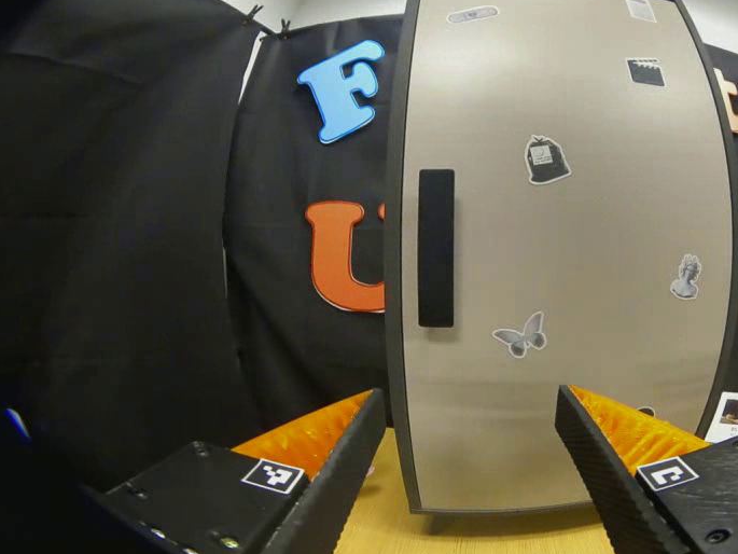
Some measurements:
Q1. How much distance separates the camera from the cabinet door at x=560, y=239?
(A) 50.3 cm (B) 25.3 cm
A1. (B) 25.3 cm

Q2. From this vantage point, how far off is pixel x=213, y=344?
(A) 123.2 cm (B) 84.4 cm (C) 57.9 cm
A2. (B) 84.4 cm

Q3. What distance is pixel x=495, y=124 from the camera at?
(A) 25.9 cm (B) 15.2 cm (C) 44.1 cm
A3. (A) 25.9 cm

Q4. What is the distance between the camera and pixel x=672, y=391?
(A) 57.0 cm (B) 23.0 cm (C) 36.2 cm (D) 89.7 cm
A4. (B) 23.0 cm

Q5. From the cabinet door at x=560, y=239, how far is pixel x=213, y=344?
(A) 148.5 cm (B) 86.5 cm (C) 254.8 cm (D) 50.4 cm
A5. (B) 86.5 cm

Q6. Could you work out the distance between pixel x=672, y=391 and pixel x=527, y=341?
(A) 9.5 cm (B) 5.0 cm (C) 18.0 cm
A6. (C) 18.0 cm

